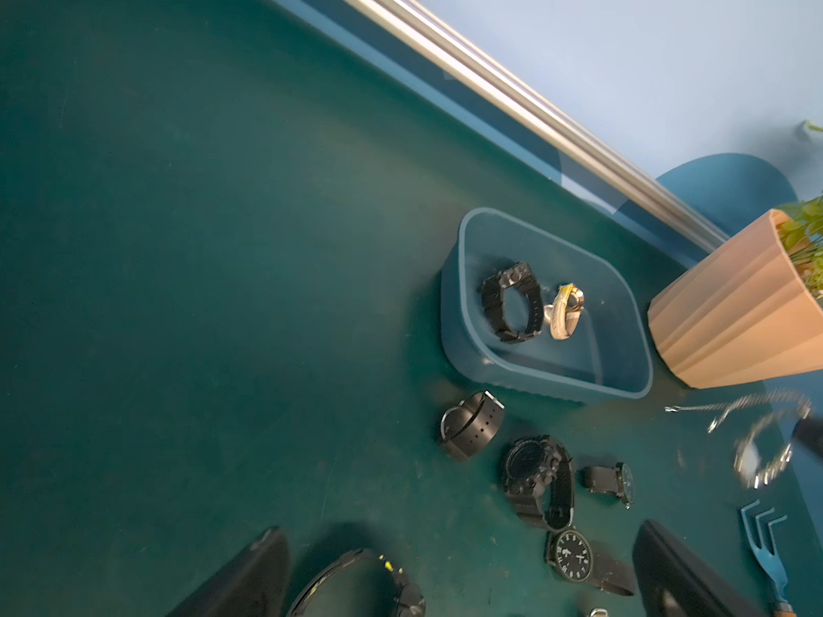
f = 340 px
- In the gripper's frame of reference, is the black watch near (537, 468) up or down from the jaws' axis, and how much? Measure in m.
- 0.134 metres down
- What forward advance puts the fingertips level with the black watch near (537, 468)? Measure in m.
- 0.135 metres
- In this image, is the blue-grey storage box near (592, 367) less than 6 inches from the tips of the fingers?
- No
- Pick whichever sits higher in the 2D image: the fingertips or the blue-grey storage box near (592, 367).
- The blue-grey storage box near (592, 367)
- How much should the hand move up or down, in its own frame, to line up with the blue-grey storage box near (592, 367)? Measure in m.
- 0.143 metres down
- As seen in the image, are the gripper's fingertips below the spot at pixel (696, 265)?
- Yes
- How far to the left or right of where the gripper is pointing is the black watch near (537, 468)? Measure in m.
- 0.060 metres right
